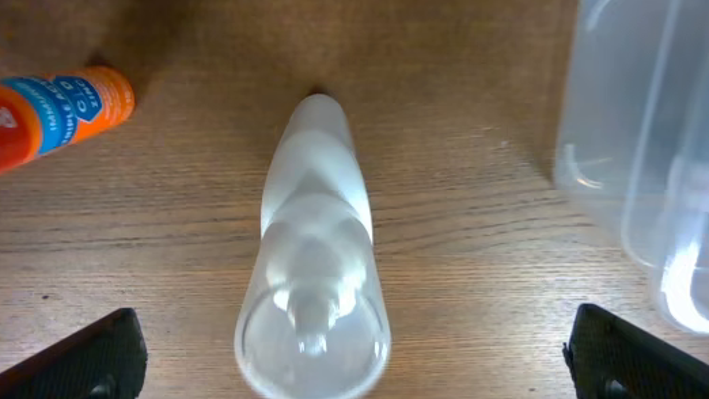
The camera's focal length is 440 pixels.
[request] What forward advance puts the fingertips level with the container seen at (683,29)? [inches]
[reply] 5.8 inches.
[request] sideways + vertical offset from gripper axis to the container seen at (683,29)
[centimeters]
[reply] Right by 15.4 centimeters; up by 4.3 centimeters.
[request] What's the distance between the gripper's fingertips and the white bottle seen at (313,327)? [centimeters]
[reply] 1.6 centimeters.
